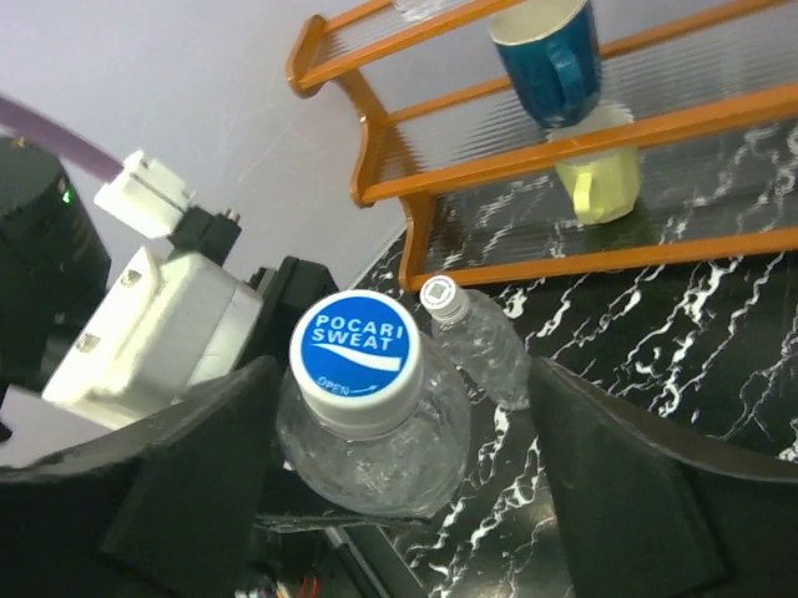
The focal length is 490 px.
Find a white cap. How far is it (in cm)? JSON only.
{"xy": [355, 343], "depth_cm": 10.6}
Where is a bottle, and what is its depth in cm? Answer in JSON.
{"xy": [375, 408], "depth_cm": 10.0}
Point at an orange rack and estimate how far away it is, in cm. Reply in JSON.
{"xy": [725, 87], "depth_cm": 41.4}
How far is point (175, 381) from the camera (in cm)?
11.7
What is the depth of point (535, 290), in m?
0.582
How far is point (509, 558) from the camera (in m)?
0.454
